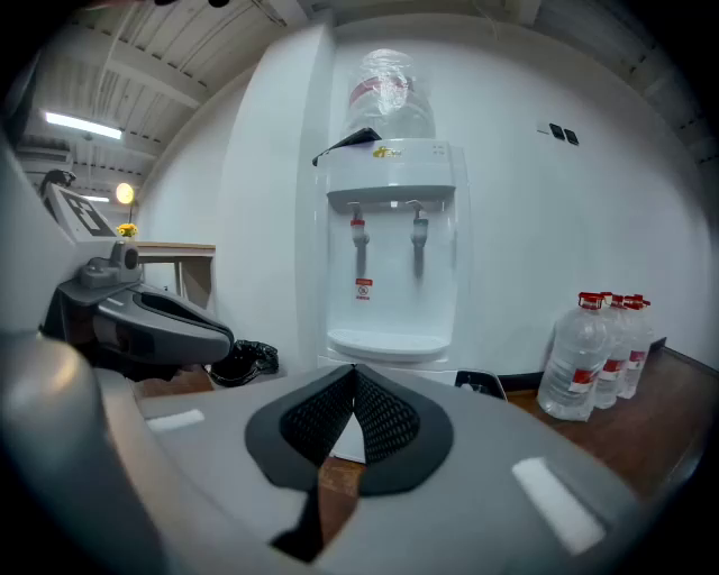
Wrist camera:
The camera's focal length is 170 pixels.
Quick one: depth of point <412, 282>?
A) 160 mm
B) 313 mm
B)

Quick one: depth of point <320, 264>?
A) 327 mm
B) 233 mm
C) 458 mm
A)

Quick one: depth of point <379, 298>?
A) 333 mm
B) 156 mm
A)

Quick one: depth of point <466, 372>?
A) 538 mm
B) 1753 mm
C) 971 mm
A)

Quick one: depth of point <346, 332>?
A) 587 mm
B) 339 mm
B)

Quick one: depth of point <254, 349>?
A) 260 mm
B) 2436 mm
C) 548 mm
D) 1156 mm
C)

